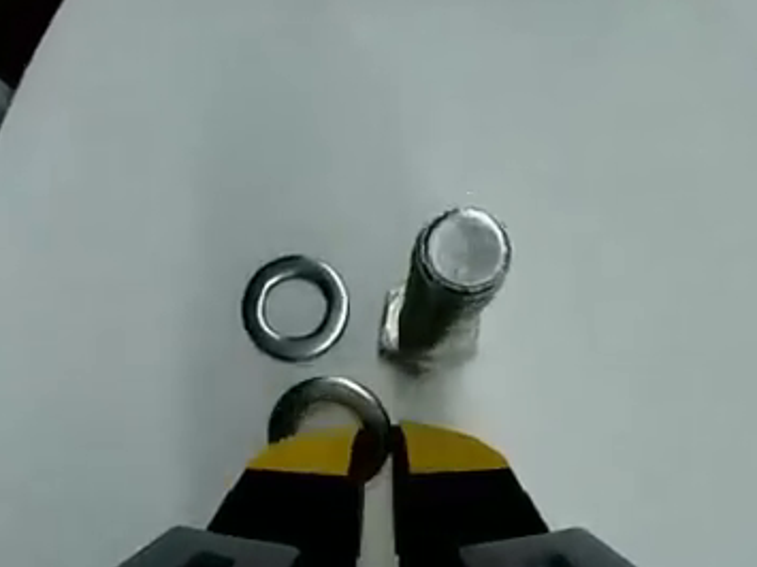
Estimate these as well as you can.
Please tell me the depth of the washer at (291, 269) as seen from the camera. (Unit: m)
Its depth is about 0.156 meters.
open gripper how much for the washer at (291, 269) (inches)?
Just about 1.4 inches.
